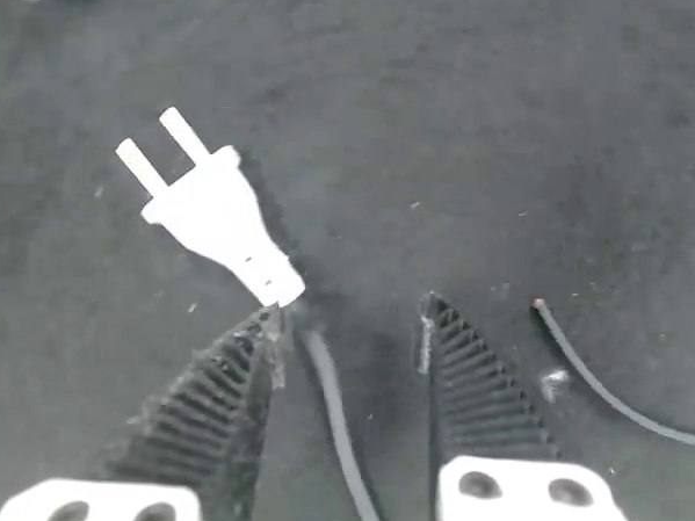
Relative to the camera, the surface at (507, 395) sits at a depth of 0.096 meters.
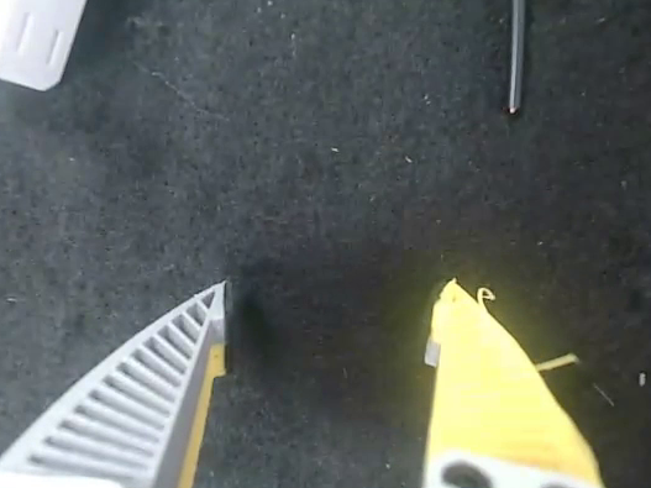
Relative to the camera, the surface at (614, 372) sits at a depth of 0.126 meters.
